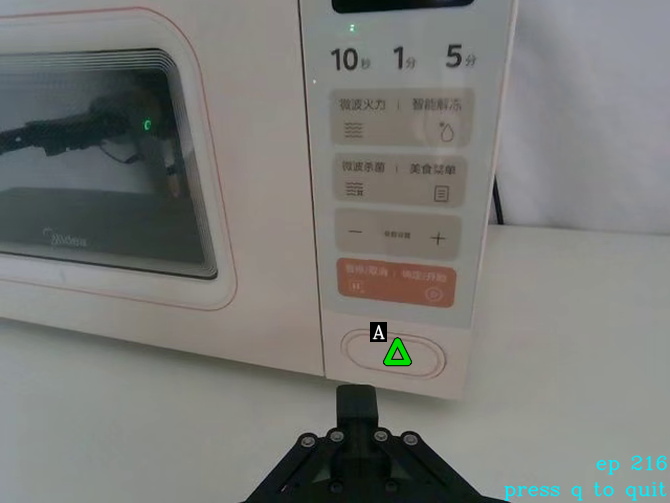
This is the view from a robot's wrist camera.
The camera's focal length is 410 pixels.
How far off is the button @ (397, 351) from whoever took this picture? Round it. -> 9 inches
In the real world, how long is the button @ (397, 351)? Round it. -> 2 inches
